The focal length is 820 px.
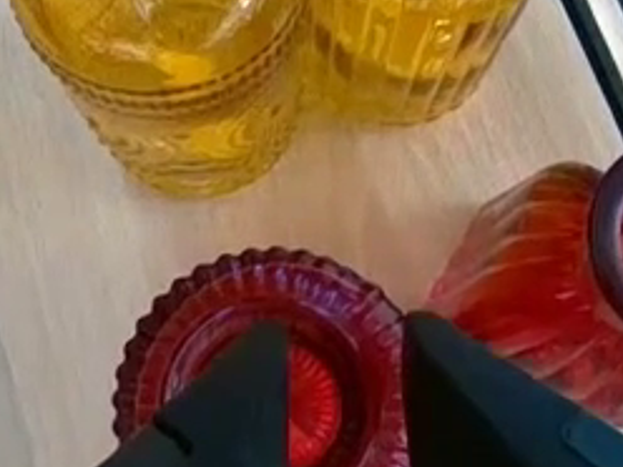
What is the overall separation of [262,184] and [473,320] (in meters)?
0.091

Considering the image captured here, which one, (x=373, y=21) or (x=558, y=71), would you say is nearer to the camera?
(x=373, y=21)

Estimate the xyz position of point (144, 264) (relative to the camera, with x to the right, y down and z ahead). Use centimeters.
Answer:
(-4.9, 0.9, 23.9)

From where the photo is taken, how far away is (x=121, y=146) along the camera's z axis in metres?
0.206

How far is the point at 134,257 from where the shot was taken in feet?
0.786

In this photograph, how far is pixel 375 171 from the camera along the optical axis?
0.814 ft

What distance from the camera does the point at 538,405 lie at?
0.259 ft

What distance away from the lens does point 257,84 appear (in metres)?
0.177

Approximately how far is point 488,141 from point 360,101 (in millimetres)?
45

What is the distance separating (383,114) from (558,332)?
3.85 inches

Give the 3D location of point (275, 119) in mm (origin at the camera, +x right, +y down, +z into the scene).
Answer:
(-10, -30, 210)

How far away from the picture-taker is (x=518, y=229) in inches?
6.97

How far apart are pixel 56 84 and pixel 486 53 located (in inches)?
5.13

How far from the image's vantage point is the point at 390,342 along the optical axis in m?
0.122

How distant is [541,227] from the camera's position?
0.169 meters

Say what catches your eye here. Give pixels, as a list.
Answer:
- red vase (202, 360)

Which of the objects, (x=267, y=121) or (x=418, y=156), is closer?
(x=267, y=121)

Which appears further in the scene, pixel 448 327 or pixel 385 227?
pixel 385 227
